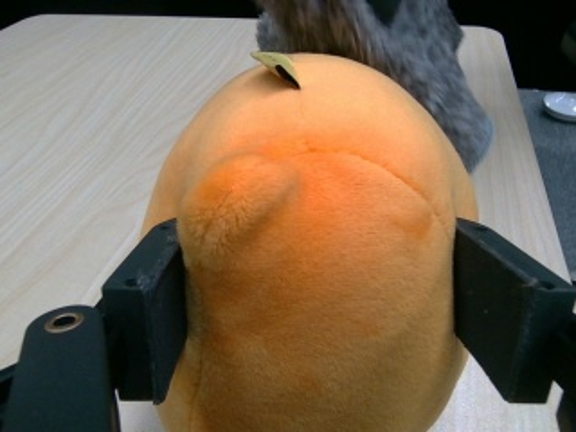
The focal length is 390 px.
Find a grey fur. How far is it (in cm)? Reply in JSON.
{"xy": [407, 49], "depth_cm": 13.9}
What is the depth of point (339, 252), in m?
0.071
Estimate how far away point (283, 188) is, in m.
0.070
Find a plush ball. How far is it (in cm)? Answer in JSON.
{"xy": [315, 189], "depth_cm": 7.2}
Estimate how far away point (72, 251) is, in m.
0.219
